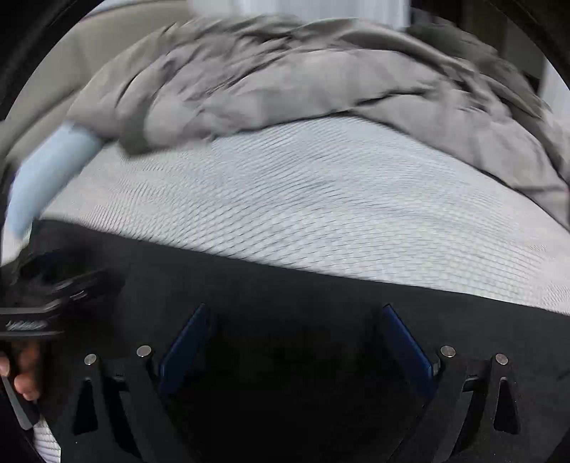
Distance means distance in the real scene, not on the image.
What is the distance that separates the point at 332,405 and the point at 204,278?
109mm

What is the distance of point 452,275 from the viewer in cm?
14.5

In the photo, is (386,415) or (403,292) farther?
(403,292)

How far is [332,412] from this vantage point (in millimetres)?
89

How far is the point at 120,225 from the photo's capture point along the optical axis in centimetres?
19.2

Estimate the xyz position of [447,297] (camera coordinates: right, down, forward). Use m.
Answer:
(0.118, 0.040, 0.132)

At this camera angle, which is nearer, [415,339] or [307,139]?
[415,339]

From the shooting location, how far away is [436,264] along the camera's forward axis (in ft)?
0.50

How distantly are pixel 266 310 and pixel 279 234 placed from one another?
0.07 m

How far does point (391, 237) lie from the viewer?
17.4 cm

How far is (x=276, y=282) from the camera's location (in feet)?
0.44

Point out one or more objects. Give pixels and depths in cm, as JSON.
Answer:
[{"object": "grey duvet", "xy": [303, 82], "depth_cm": 30.7}]

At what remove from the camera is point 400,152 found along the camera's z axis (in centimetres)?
27.3

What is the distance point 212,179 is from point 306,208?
119 mm

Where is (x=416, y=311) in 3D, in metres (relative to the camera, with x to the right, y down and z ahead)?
(0.083, 0.045, 0.125)

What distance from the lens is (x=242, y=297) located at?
0.13 m

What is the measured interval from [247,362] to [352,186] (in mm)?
191

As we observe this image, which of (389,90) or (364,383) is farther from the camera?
(389,90)
